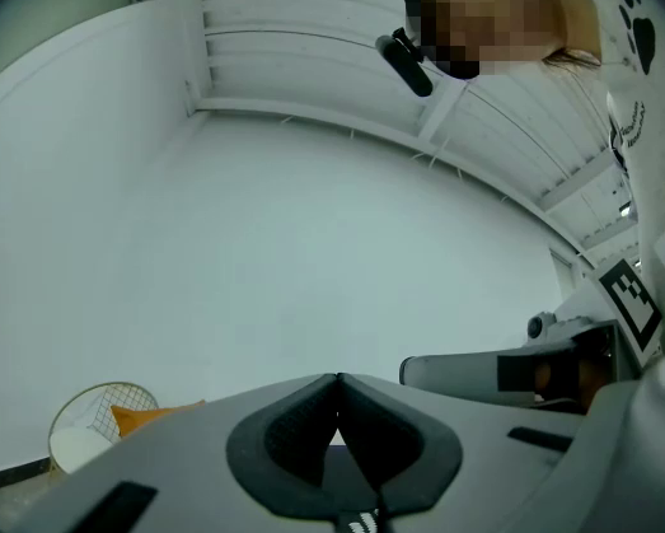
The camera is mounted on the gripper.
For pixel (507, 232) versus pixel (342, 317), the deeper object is pixel (507, 232).
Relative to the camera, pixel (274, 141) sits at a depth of 5.1 ft.
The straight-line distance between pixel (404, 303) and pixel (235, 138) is 6.5 ft.
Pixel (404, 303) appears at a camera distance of 3.8 ft.
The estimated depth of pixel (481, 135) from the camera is 5.1 ft.
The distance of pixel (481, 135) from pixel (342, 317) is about 7.8 ft.
